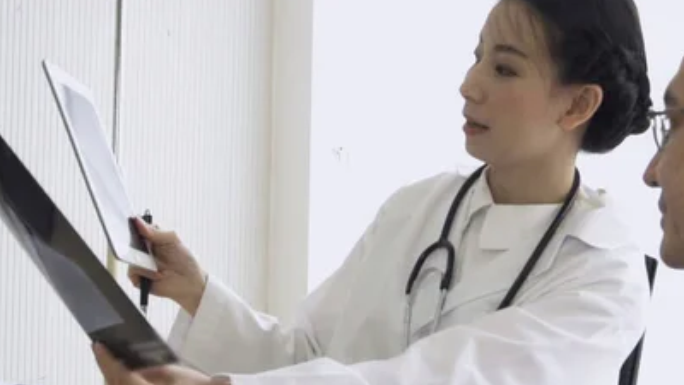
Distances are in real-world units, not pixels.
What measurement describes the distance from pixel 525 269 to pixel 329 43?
172cm

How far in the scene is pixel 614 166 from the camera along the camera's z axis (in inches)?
100

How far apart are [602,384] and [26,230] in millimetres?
834

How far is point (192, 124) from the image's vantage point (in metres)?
3.12

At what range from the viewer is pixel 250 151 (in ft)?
10.7

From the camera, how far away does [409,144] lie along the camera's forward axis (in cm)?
318

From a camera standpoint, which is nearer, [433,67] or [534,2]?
[534,2]

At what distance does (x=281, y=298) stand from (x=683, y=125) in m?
2.34

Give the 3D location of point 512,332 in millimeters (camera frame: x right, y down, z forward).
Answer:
(202, 166, 1485)

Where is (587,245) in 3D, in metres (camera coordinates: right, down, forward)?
(0.32, 0.07, 1.65)

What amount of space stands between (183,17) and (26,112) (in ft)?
1.72

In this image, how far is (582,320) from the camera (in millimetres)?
1549

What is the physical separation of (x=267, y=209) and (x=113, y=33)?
644 mm

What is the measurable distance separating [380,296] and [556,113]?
351 millimetres

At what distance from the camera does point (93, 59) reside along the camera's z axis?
289 cm

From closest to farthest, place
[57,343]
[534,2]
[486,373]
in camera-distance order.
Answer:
[486,373], [534,2], [57,343]

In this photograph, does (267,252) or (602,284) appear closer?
(602,284)

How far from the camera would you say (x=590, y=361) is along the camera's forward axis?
1541 millimetres

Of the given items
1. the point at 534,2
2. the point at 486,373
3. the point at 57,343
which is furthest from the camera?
the point at 57,343

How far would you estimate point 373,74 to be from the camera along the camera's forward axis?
10.8 feet

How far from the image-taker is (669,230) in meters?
1.01

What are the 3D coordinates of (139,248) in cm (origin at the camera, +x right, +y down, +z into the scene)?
(-26, 7, 162)
